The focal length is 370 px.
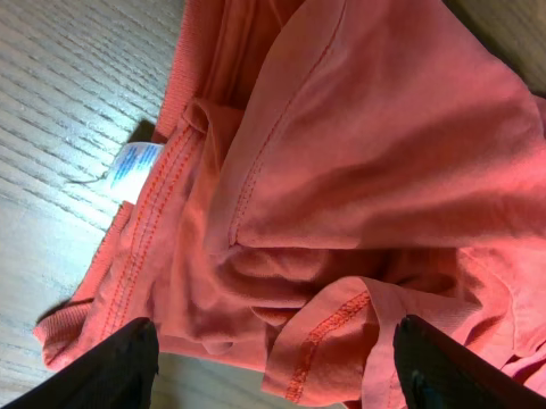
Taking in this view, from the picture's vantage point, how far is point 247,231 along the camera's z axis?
0.14m

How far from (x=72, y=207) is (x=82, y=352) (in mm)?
76

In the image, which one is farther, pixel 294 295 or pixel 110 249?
pixel 110 249

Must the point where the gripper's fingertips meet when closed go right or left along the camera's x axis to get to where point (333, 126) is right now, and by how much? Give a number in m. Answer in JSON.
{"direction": "right", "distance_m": 0.022}

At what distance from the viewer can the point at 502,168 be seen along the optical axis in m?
0.15

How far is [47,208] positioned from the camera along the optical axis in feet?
0.53

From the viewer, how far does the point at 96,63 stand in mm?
137

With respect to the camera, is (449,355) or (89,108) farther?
(89,108)

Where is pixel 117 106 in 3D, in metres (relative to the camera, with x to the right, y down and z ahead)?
(-0.061, -0.039, 0.146)

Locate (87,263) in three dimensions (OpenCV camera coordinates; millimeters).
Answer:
(-89, 28, 178)

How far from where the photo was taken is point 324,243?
0.472ft

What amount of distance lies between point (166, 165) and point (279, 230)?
0.164ft

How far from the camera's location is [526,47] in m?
0.16

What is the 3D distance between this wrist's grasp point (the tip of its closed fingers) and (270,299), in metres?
0.06

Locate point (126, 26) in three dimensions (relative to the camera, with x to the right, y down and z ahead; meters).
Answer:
(-0.053, -0.064, 0.133)

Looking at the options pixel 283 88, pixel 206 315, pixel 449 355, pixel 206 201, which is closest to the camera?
pixel 449 355

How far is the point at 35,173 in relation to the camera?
0.504 ft

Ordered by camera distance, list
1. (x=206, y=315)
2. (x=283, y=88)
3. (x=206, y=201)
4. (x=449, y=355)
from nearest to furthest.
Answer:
(x=449, y=355)
(x=283, y=88)
(x=206, y=201)
(x=206, y=315)

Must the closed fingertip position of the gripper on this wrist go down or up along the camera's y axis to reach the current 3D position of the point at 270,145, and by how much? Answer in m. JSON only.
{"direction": "up", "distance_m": 0.054}

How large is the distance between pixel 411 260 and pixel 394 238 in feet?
0.05

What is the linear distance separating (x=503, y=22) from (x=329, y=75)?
86 millimetres

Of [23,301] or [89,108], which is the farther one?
[23,301]

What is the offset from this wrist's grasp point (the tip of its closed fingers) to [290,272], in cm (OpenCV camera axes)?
(0.7, -0.7, 5.4)

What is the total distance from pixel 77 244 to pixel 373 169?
0.14m

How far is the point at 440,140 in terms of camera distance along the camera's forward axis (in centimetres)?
14.3

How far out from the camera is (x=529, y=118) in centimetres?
14.5

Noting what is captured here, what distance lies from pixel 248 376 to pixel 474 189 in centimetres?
17.3
